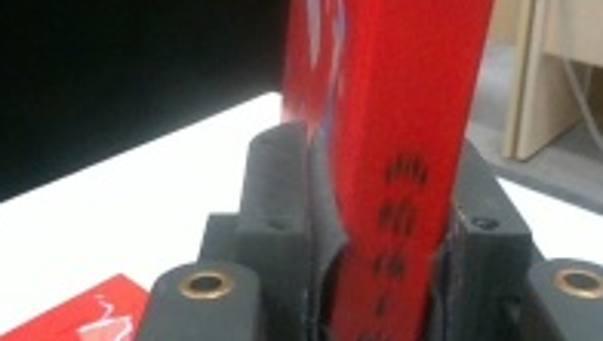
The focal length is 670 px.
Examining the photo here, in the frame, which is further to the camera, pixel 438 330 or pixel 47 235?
pixel 47 235

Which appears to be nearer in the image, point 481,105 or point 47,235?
point 47,235

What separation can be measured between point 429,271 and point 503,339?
0.01 m

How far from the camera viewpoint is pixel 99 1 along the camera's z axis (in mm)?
1319

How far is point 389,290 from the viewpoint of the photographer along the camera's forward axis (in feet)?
0.26

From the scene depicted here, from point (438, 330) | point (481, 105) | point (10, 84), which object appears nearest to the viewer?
point (438, 330)

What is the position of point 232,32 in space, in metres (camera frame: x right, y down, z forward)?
(-0.166, -0.334, 1.591)

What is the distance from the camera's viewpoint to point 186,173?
21.89 inches

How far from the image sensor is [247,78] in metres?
1.68

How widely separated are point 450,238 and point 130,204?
466mm

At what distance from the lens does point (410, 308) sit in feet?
0.26

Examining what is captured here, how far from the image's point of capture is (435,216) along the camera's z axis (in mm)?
74

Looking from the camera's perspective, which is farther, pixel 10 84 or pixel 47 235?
pixel 10 84

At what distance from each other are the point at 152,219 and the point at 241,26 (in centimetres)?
117.2

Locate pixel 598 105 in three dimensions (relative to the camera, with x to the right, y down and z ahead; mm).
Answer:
(872, -192, 1965)

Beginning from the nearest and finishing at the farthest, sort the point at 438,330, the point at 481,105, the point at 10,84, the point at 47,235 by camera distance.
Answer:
the point at 438,330 < the point at 47,235 < the point at 10,84 < the point at 481,105

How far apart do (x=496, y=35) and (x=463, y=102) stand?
5.962ft

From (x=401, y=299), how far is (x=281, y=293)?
0.046 feet

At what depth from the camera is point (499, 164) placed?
187.8 centimetres

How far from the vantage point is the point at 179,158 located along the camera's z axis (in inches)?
22.71

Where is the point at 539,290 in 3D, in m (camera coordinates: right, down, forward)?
(0.025, 0.013, 0.071)

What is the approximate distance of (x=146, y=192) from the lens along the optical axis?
0.53 meters

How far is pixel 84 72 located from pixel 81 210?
90.5 cm
